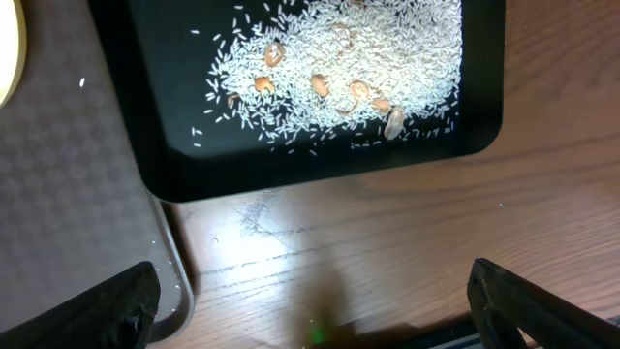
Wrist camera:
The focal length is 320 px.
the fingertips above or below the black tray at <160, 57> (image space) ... below
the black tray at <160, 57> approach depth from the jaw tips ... 0.182 m
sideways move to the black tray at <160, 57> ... left 0.113 m
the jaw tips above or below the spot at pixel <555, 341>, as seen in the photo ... above
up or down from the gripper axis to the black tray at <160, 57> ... up
